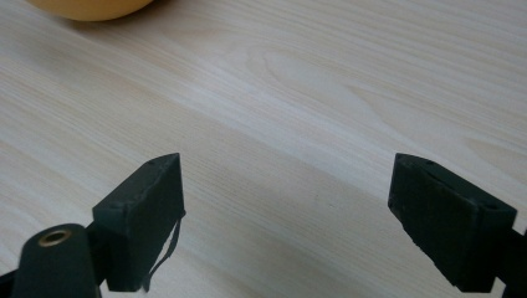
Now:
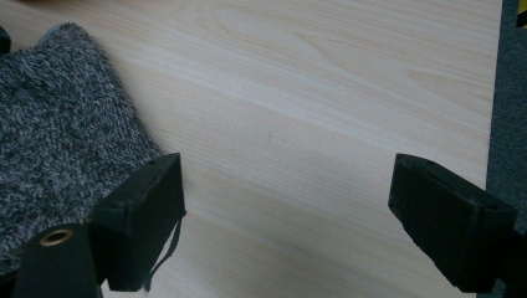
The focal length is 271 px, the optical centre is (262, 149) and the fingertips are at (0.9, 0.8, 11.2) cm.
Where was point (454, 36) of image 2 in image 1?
[517, 103]
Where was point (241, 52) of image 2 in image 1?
[291, 103]
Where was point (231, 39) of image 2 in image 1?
[281, 86]
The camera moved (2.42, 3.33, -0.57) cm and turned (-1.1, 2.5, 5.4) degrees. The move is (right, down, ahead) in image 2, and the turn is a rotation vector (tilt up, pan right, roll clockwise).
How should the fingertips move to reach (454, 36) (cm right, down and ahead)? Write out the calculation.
In image 1: (517, 103)
Lens distortion: small
With the camera's turn undone = (517, 103) rotated by (1.1, -2.5, -5.4) degrees = (491, 77)
Shift in y = 77 - 36 = 41 px
Pixels from centre = 77 - 149 = -72 px
Depth = (focal length * move down - pixels from centre * move ahead) / shift = (271 * 3.33 - (-72) * (-0.57)) / 41 = (902.43 - 41.04) / 41 = 861.39 / 41 = 21.0 cm
Right of the camera ~ 15.1 cm
Down from the camera ~ -8.9 cm
From the fingertips = (right, down, depth) - fingertips = (15.1, -8.9, 21.0) - (0.9, 0.8, 11.2) = (14.2, -9.7, 9.8) cm
Between the fingers? no
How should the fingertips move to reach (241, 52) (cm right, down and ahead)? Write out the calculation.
In image 1: (291, 103)
Lens distortion: small
With the camera's turn undone = (291, 103) rotated by (1.1, -2.5, -5.4) degrees = (274, 96)
Shift in y = 96 - 52 = 44 px
Pixels from centre = 96 - 149 = -53 px
Depth = (focal length * move down - pixels from centre * move ahead) / shift = (271 * 3.33 - (-53) * (-0.57)) / 44 = (902.43 - 30.21) / 44 = 872.22 / 44 = 19.8 cm
Right of the camera = (x - centre x) * depth / focal length = (241 - 262) * 19.8 / 271 = -1.5 cm
Down from the camera = (y - centre y) * depth / focal length = (52 - 149) * 19.8 / 271 = -7.1 cm
From the fingertips = (right, down, depth) - fingertips = (-1.5, -7.1, 19.8) - (0.9, 0.8, 11.2) = (-2.4, -7.9, 8.6) cm
Between the fingers? no
